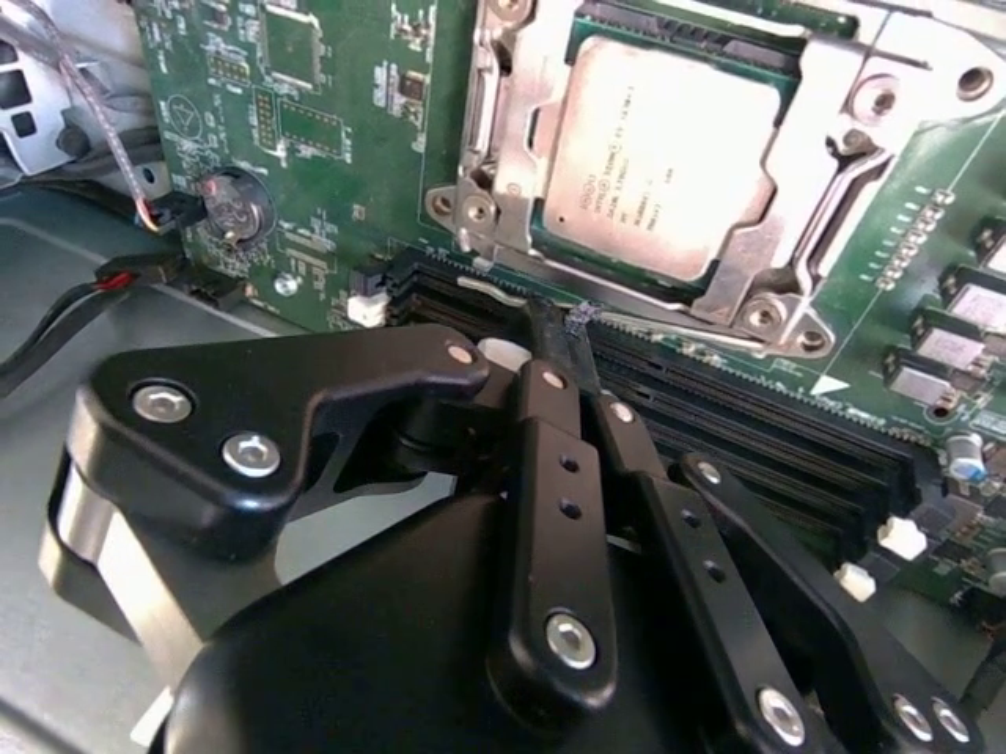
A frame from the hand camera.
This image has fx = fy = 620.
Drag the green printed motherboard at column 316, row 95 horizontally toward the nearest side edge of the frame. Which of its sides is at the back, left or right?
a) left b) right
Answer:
b
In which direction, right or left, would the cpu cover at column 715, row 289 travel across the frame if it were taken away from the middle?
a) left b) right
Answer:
b
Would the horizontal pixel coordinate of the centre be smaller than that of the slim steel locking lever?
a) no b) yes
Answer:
b
